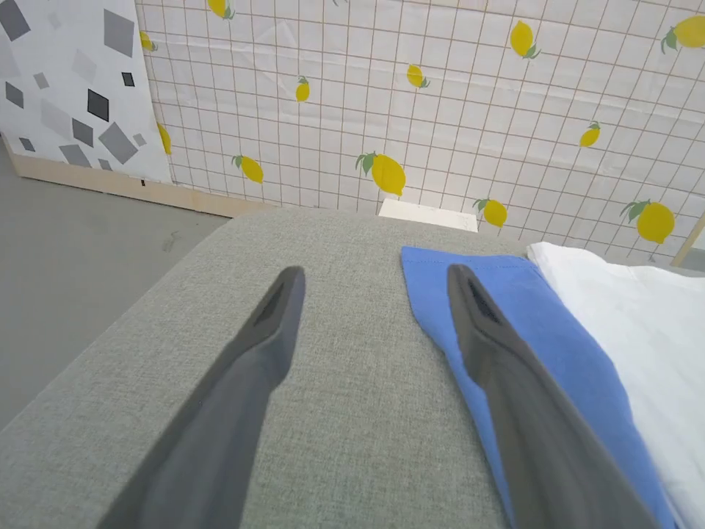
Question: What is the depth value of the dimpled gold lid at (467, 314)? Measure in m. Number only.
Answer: not in view

Question: Can you see the grey floor? (Y/N)
Answer: Y

Question: I'm trying to tell which is farther from the camera, the surface at (423, 232) or the surface at (96, 497).
Answer: surface at (423, 232)

Question: the depth at the lemon-print grid panel at (443, 110)? Measure in m. Number only.
Answer: 0.724

